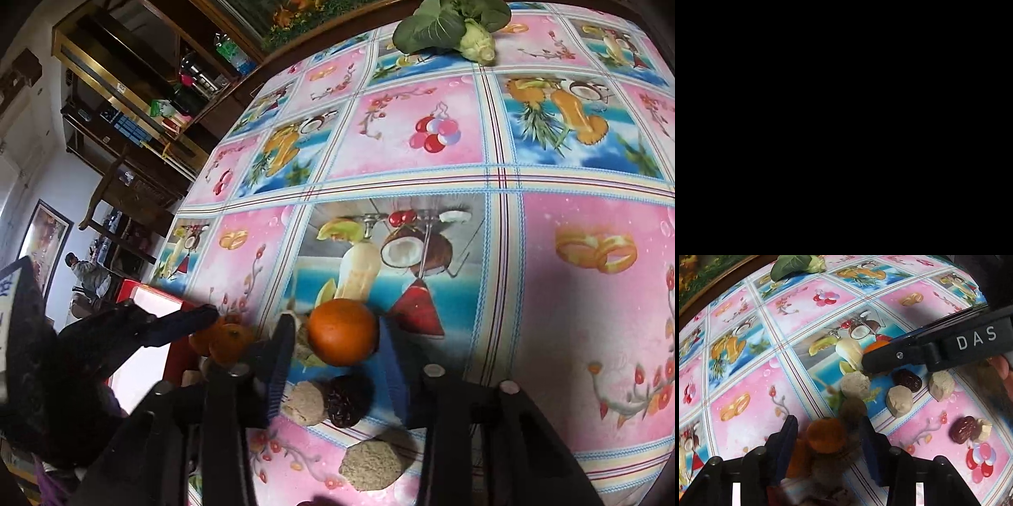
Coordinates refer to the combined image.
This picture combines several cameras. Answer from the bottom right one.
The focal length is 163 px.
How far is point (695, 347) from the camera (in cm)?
27.7
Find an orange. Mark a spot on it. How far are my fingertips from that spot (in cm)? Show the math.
Where the fingertips would meet: pixel (827, 419), depth ~ 13.1 cm
Orange: pixel (827, 438), depth ~ 11.1 cm
Ahead = object depth - fingertip depth = 11.1 - 13.1 = -2.0 cm
Right of the fingertips ~ 0.0 cm
Down from the fingertips ~ 0.9 cm
Straight-line distance = sqrt(ahead**2 + right**2 + down**2) = sqrt((-2.0)**2 + 0.0**2 + 0.9**2) = 2.2 cm
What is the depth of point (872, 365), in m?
0.125
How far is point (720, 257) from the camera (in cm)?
70.2
